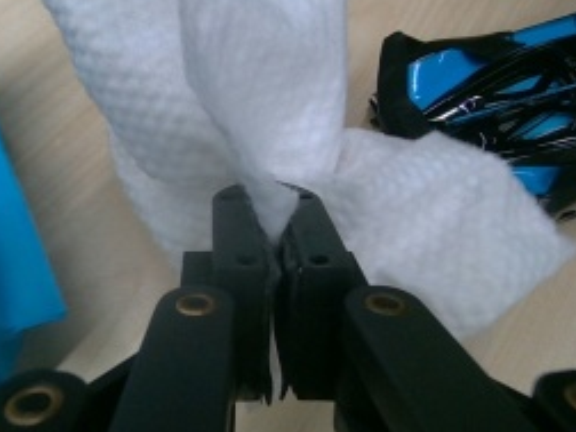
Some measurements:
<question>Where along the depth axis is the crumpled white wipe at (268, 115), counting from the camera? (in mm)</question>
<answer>92</answer>
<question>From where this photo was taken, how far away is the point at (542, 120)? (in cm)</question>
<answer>16</answer>
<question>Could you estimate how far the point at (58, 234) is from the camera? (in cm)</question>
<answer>15</answer>
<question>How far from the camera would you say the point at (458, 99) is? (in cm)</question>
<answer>16</answer>
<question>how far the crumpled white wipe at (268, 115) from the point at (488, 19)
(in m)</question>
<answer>0.16</answer>
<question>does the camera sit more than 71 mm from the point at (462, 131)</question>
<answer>Yep.</answer>
